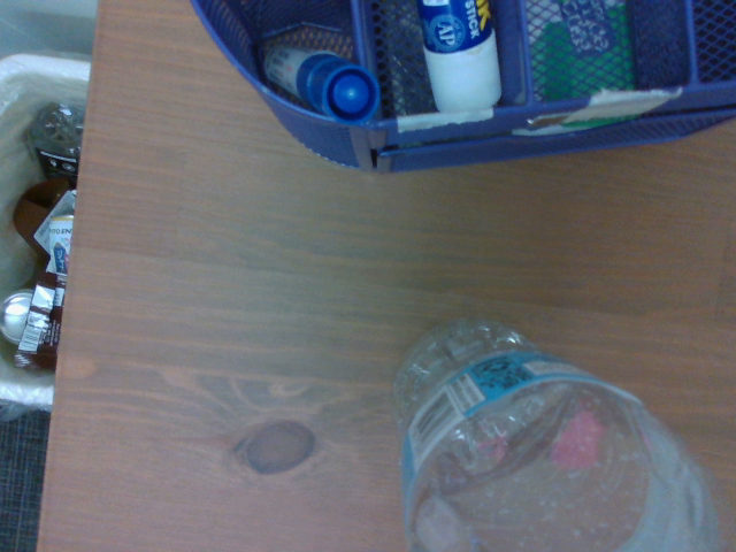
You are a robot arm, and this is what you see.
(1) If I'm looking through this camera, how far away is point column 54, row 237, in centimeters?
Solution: 68.3cm.
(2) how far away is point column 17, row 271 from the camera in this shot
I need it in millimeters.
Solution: 689mm.
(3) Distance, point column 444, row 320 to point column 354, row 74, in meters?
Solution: 0.145m.
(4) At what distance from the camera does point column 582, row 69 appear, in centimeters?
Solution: 24.9cm.
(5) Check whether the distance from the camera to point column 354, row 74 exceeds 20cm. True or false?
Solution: False.
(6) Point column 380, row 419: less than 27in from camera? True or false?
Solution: True.
